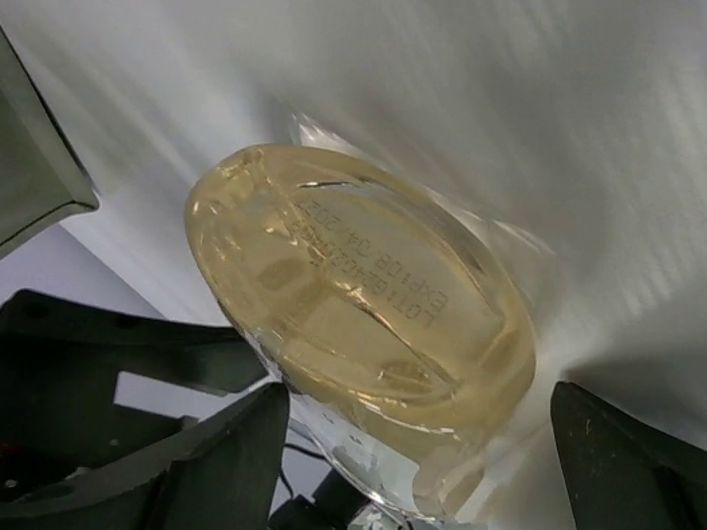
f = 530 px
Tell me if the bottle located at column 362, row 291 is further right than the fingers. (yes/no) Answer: no
